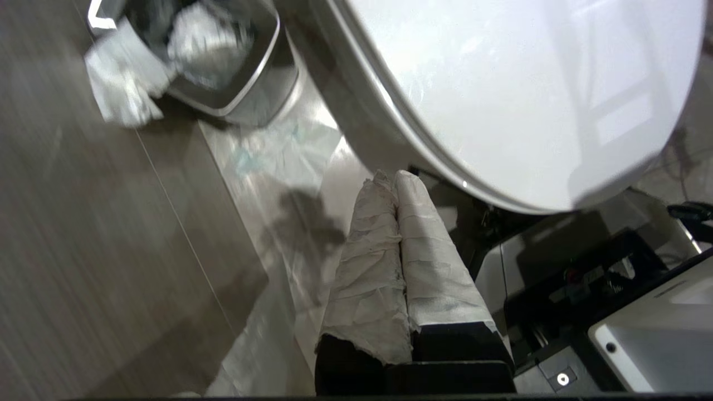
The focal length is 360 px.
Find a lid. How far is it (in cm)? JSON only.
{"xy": [530, 95], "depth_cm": 38.9}
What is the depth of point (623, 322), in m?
0.394
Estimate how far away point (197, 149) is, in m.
0.736
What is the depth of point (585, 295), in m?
0.647
